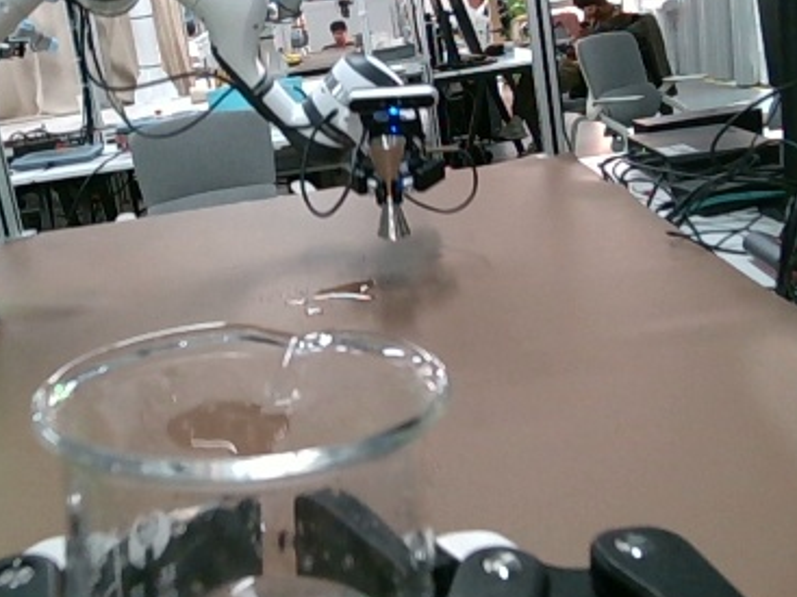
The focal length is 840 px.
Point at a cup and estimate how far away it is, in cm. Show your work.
Location: (250, 545)
Edges: (68, 510), (422, 510)
Apparent span = 422 - 68 = 354 px
True span ≈ 4.9 cm
Distance = focal length × true span / apparent span = 840 × 4.9 / 354 = 11.6 cm
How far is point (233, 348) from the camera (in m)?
0.158
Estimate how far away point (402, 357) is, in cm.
14.6
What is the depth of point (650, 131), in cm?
159.2
